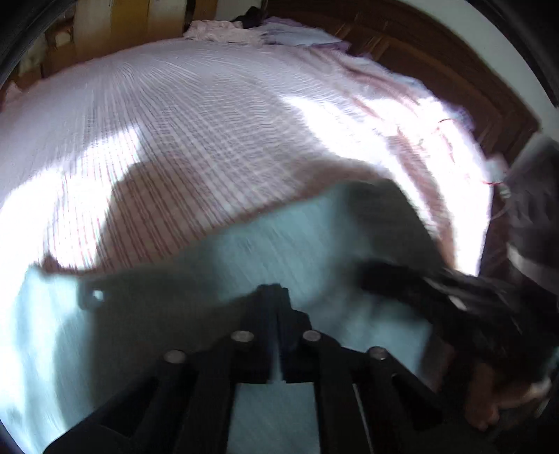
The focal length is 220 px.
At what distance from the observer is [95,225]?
115 millimetres

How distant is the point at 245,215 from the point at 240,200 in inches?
0.55

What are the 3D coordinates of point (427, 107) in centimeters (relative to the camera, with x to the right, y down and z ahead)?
(57.4, -48.0, 51.4)

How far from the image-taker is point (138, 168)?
0.495ft

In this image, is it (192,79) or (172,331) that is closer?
(172,331)

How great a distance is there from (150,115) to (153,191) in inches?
5.53

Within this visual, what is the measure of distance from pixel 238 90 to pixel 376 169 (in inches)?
9.32

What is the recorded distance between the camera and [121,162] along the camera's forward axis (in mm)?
151

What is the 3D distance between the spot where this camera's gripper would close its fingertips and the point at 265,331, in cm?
4.9

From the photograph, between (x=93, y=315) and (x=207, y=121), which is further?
(x=207, y=121)

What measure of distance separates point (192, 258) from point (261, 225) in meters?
0.05

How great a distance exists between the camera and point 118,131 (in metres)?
0.17

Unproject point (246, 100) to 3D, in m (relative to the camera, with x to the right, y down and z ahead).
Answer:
(-0.034, -0.197, 0.258)

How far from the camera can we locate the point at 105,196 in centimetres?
12.9

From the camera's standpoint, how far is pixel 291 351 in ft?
0.24

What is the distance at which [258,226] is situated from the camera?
15.1cm

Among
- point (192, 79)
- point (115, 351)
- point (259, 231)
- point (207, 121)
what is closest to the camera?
point (115, 351)

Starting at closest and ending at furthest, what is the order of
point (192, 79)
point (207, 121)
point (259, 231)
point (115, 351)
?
point (115, 351), point (259, 231), point (207, 121), point (192, 79)

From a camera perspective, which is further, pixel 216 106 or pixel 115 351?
pixel 216 106

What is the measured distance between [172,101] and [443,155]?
1.986 ft

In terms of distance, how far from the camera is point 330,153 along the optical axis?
223mm

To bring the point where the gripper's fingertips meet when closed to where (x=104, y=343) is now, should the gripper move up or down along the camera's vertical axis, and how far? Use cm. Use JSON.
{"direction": "down", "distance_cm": 2.4}

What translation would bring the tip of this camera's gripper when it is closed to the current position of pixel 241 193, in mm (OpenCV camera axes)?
(-22, -69, 31)

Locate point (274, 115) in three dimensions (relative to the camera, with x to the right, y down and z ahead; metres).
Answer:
(0.004, -0.158, 0.244)

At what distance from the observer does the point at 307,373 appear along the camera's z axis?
64mm

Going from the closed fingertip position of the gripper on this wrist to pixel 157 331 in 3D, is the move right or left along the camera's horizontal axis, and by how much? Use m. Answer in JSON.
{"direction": "left", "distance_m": 0.062}

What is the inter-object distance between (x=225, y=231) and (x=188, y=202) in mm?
37
